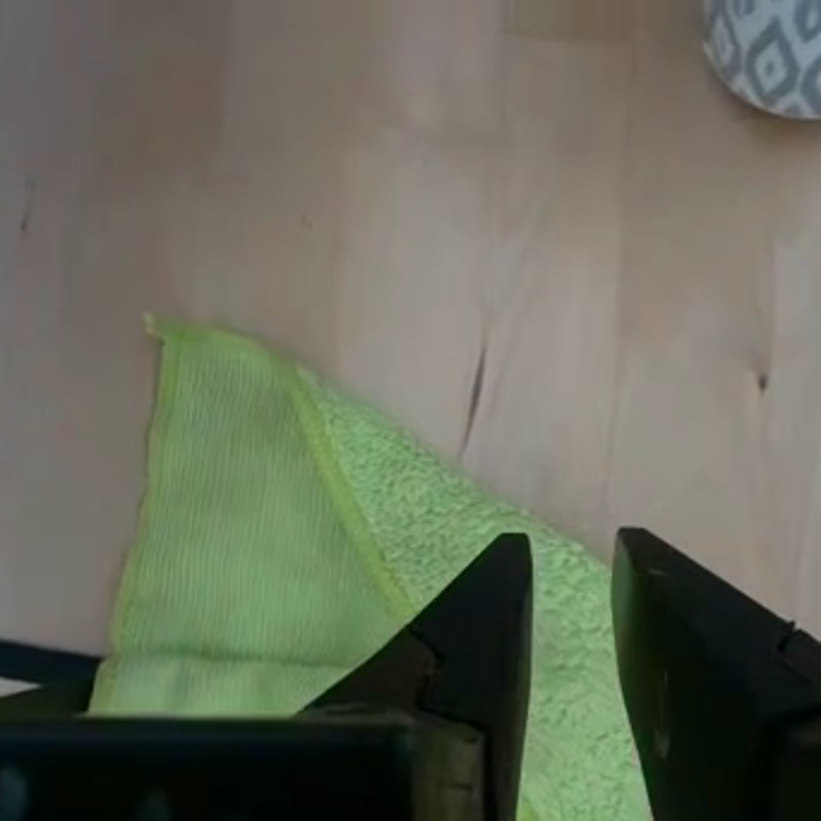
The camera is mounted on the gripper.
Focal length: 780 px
Query: How much lateral travel brings the tool tip in line with the green cloth at pixel column 250, row 553 in inches?
Result: 3.2 to the left
Query: how far ahead along the gripper direction is the green cloth at pixel column 250, row 553
Use inches. Leave out the unit.
Result: 4.5
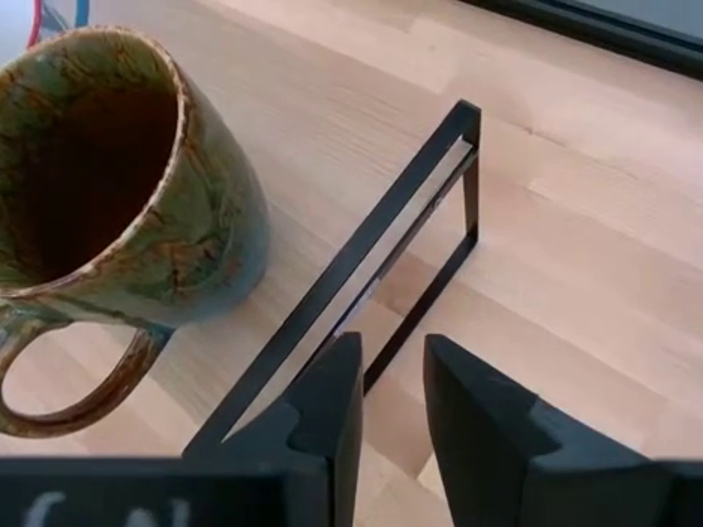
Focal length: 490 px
Query: How much lateral travel brings the tool tip in line with the brown mug at pixel column 86, row 195 in inches?
Result: 5.2 to the left
Query: how far ahead along the gripper direction is the brown mug at pixel column 86, row 195
Use inches. Leave out the unit.
Result: 4.8
